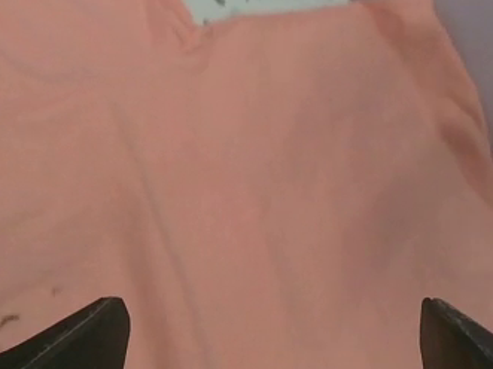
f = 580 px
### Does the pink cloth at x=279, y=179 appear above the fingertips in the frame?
yes

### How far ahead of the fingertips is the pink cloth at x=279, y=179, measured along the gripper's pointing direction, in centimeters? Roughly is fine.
24 centimeters

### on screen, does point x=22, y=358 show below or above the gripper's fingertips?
below

